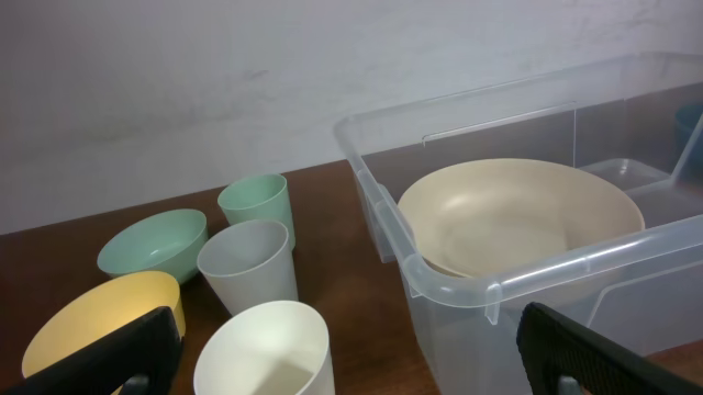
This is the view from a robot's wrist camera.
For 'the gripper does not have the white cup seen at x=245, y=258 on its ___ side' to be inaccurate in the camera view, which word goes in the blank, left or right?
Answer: left
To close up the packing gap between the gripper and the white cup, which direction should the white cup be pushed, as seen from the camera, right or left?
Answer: right
